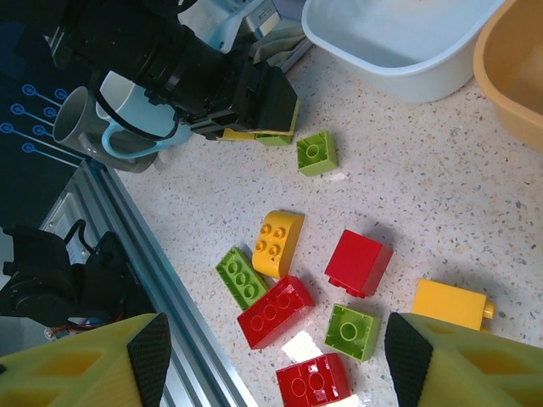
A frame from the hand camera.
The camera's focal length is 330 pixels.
### narrower than 2 cm, the long red brick at (273, 311)?
Nope

### What distance separates the long green brick at (242, 276) from the red block at (356, 264), in cm? Leave out the unit.
12.5

### What width must the gripper clear to close on the round-topped yellow brick at (277, 242), in cm? Leave out the unit.
3.6

